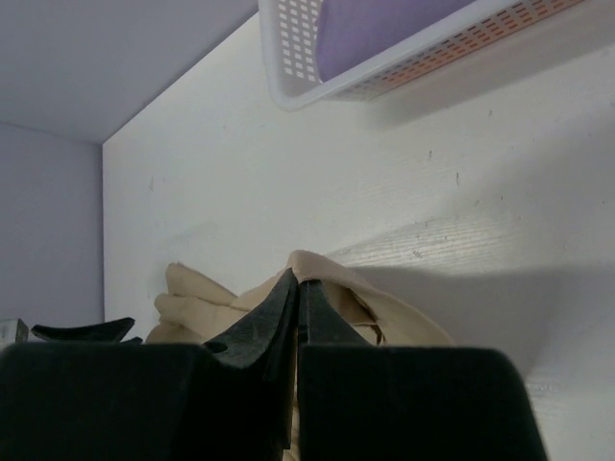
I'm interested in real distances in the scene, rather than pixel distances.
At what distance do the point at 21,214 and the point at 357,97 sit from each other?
0.785 meters

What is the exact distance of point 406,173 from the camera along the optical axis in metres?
0.377

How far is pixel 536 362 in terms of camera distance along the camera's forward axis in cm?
29.4

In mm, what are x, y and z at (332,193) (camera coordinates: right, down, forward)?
(20, -41, 438)

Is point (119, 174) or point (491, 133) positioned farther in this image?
point (119, 174)

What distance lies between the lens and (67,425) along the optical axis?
30 millimetres

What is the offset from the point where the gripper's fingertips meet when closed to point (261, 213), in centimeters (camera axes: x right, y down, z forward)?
(-6.8, -3.9, 36.8)

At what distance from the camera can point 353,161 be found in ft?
1.382

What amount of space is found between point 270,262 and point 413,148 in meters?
0.237

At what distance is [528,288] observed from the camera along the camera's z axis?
30.1cm

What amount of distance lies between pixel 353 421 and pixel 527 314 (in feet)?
1.059

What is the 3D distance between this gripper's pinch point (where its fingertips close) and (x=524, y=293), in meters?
0.234

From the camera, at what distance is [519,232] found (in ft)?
1.009

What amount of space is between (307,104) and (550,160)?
204 mm

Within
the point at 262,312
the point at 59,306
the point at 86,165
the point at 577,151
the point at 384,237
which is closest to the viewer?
the point at 262,312

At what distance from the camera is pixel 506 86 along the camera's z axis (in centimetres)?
32.0

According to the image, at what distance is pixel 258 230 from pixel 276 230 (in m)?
0.037

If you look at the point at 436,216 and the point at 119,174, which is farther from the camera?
the point at 119,174

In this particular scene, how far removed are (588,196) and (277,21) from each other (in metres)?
0.317

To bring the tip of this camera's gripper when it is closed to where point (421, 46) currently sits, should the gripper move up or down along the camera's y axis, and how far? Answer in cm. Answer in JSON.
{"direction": "up", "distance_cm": 14.8}

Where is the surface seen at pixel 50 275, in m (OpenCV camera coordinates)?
(-0.570, 0.100, 0.804)

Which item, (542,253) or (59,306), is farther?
(59,306)

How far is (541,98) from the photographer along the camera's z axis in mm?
302

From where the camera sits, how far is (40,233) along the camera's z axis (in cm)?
80.7

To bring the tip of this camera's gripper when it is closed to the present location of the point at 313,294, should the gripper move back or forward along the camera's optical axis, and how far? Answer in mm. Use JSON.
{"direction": "back", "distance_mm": 38}

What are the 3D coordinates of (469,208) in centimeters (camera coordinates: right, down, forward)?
(13.7, -1.8, 33.5)

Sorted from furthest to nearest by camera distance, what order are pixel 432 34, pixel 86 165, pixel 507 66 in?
pixel 86 165, pixel 507 66, pixel 432 34
